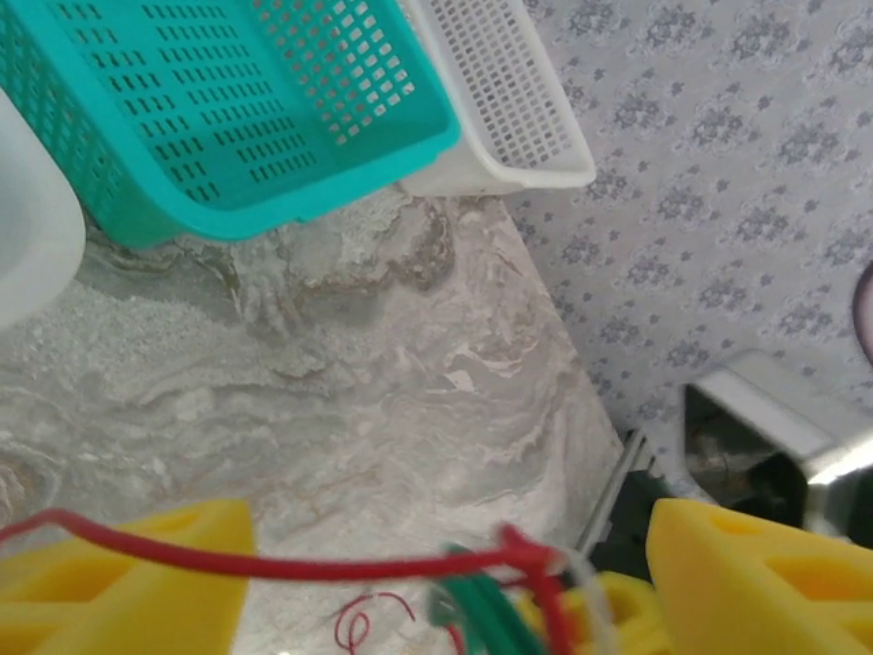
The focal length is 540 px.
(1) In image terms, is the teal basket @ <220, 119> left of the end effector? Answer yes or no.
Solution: yes
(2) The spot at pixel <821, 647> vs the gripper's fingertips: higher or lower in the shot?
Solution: lower
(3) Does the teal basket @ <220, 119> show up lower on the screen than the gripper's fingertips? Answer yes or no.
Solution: no
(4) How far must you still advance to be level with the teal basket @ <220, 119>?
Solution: ~31.5 centimeters
